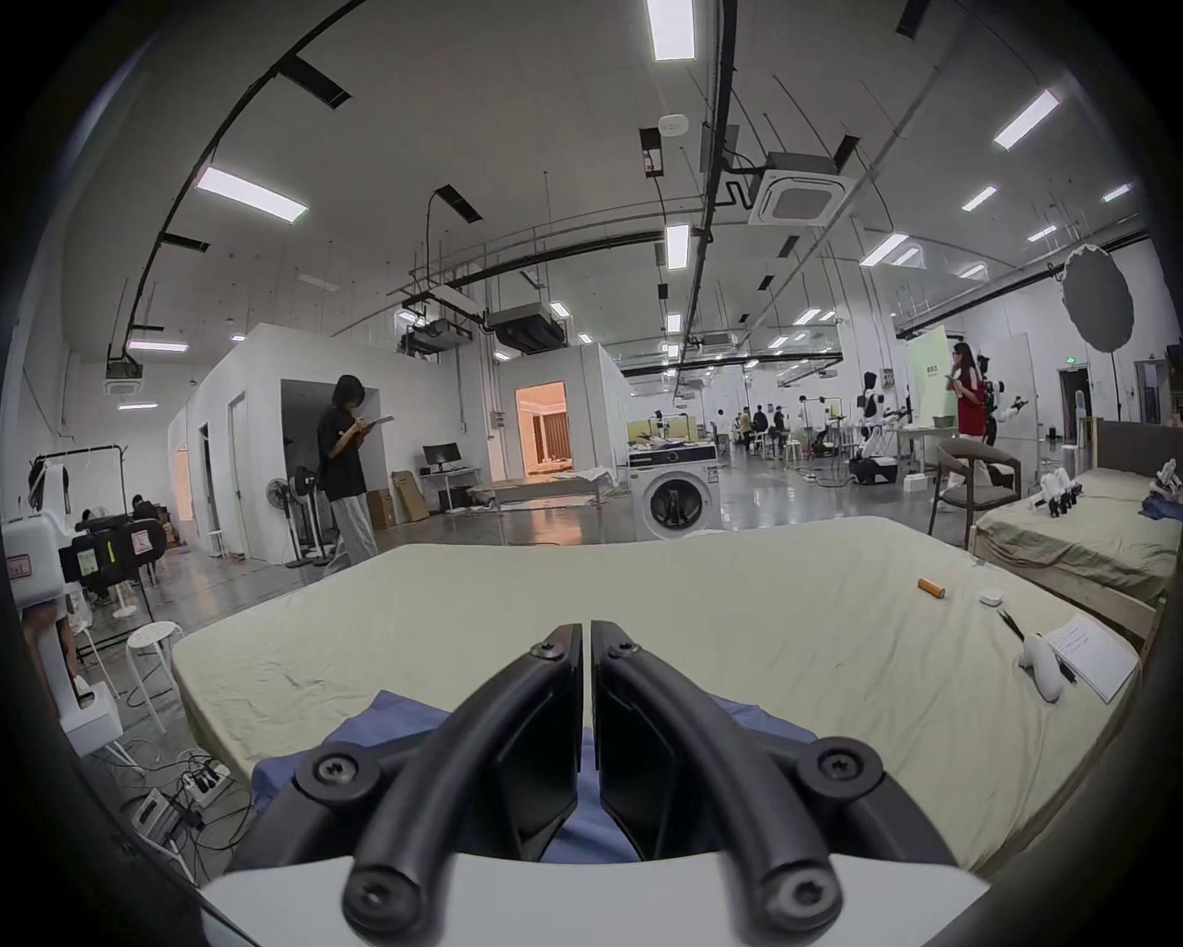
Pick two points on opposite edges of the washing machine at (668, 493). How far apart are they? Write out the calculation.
Actual size ~ 58.6 cm
Opposite edges: (632, 497), (718, 488)
Size in pixels = sqrt((718 - 632)**2 + (497 - 488)**2) = 86 px
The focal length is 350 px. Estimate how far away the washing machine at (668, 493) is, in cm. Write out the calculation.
Distance = focal length * actual size / size in pixels = 350 * 58.6 / 86 = 238.5 cm
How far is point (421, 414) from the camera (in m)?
6.216
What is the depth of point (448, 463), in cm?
652.3
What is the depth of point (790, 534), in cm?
103.0
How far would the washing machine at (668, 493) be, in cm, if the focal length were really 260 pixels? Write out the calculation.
Distance = focal length * actual size / size in pixels = 260 * 58.6 / 86 = 177.2 cm
